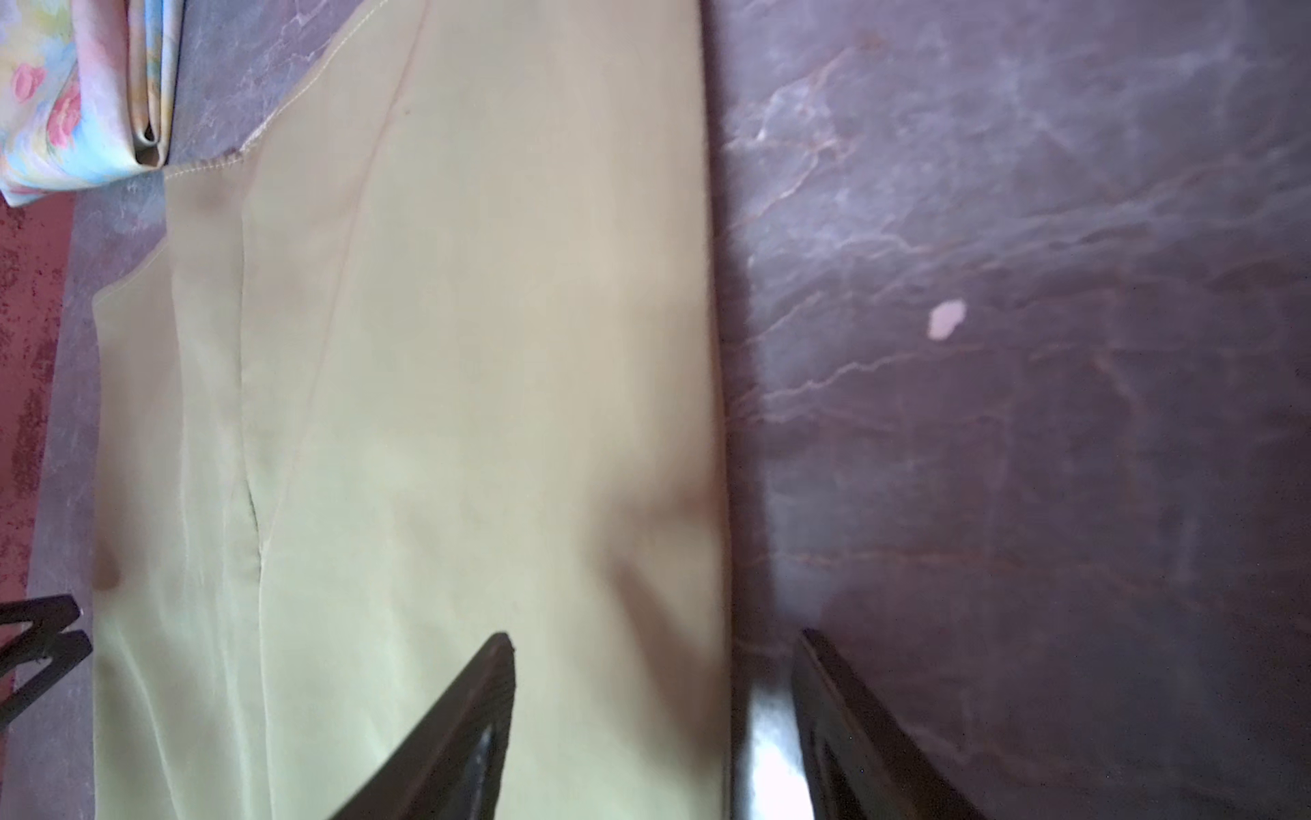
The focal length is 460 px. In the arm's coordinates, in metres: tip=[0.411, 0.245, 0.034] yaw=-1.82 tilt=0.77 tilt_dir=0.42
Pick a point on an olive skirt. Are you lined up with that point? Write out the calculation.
Olive skirt: pixel (461, 356)
Going straight down, the gripper lands at: (681, 632)
Error right in the picture ≈ -0.060 m
Error up in the picture ≈ 0.066 m
Picture right, in the arm's axes = (cos(yaw), sin(yaw)) = (cos(-1.82), sin(-1.82)) = (-0.247, -0.969)
Picture up, in the arm's axes = (-sin(yaw), cos(yaw)) = (0.969, -0.247)
Move = error right × picture right + error up × picture up = -0.060 × (-0.247, -0.969) + 0.066 × (0.969, -0.247) = (0.079, 0.042) m
New position = tip + move = (0.411, 0.245) + (0.079, 0.042) = (0.490, 0.287) m
Length of the move = √(0.079² + 0.042²) = 0.089 m
Lined up (within 0.02 m)? 0.089 ≥ 0.02, so no
